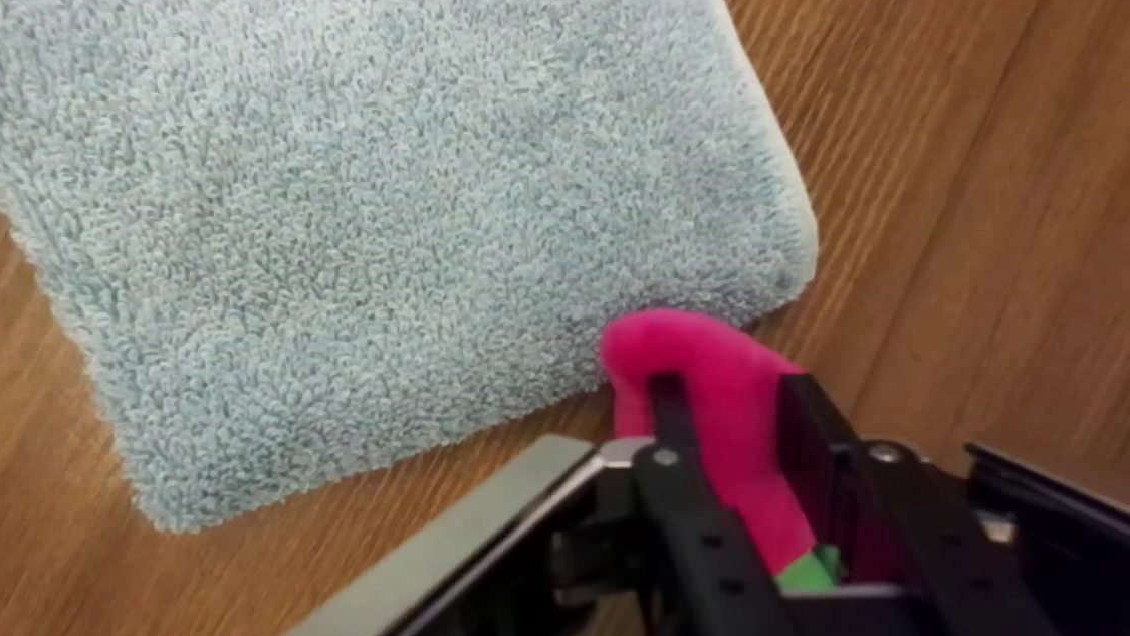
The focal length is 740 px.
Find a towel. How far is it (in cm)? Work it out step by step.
Pixel: (346, 185)
Edges: (36, 272), (735, 33)
Span in the image = √((735 − 36)² + (272 − 33)²) = 739 px
True span ≈ 16.6 cm
Distance from the camera = focal length × true span ÷ span in the image = 740 × 16.6 ÷ 739 = 16.6 cm
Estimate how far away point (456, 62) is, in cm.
17.1
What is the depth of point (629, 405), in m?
0.17
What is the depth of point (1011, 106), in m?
0.21
